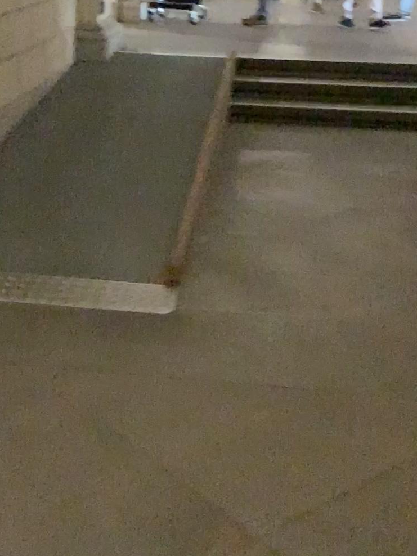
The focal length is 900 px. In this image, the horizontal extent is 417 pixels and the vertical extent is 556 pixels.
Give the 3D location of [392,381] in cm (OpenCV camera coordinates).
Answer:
(63, 35, 317)

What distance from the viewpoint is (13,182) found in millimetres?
4714

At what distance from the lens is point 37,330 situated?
3.38 m

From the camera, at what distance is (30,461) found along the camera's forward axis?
2.60 m

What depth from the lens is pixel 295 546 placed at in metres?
2.32

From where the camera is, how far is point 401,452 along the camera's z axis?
108 inches

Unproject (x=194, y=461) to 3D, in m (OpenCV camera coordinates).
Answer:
(-0.04, 0.53, 2.65)

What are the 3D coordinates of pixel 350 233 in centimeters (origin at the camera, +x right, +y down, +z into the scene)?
(71, -22, 455)

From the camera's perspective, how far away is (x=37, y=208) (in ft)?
14.6

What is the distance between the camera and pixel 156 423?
111 inches

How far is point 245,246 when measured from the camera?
170 inches

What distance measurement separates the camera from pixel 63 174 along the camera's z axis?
4857 mm
